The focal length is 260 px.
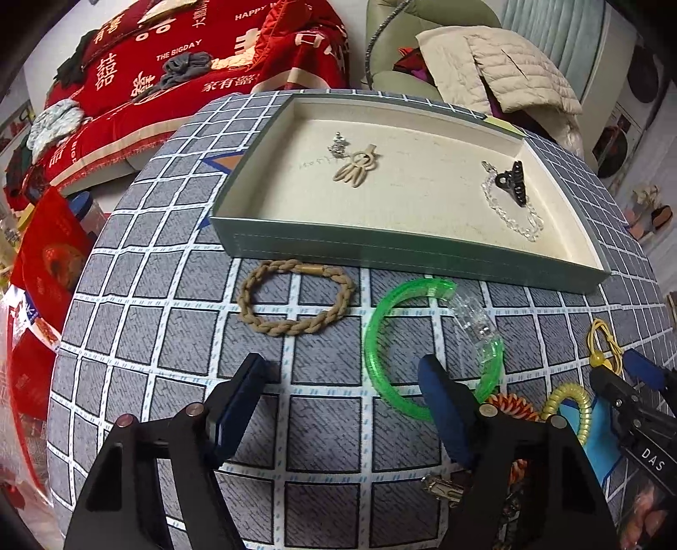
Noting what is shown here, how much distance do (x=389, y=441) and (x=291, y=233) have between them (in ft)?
0.370

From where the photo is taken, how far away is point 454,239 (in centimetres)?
12.2

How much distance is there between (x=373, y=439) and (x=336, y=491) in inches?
1.23

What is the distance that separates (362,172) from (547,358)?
0.193 meters

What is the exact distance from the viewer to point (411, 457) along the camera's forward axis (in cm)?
10.2

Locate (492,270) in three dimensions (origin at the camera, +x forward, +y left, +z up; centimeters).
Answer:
(14.1, -9.2, 1.2)

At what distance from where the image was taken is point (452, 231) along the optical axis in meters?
0.171

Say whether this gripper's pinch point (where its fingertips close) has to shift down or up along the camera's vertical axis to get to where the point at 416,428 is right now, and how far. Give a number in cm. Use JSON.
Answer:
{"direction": "down", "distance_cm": 3.2}

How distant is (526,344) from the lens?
13.1cm

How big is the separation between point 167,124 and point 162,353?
1067 millimetres

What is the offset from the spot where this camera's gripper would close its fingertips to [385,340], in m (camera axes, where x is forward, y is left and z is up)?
(0.001, -0.023, 0.008)

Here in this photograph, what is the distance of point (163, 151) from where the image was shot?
0.218 meters

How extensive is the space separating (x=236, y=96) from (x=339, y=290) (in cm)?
39.0

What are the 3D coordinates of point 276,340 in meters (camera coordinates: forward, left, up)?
(0.129, 0.033, -0.026)

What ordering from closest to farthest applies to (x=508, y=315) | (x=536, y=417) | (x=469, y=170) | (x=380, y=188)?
(x=536, y=417)
(x=508, y=315)
(x=380, y=188)
(x=469, y=170)

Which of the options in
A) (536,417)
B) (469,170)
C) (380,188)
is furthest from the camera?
(469,170)

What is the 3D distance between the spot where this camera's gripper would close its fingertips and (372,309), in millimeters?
31

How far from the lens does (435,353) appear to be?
12.9cm

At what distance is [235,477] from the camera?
92mm

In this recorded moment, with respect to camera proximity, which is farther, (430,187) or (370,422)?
(430,187)

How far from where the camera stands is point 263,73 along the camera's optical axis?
1.922ft

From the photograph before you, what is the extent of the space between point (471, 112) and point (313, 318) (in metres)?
0.427

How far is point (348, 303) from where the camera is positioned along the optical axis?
0.141 m

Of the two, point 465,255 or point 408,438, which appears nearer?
point 408,438

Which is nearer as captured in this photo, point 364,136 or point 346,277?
point 346,277

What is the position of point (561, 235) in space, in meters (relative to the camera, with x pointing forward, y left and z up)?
(0.185, -0.216, 0.053)

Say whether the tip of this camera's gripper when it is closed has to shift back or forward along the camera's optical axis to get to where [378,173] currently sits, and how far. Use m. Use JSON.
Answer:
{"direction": "forward", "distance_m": 0.068}
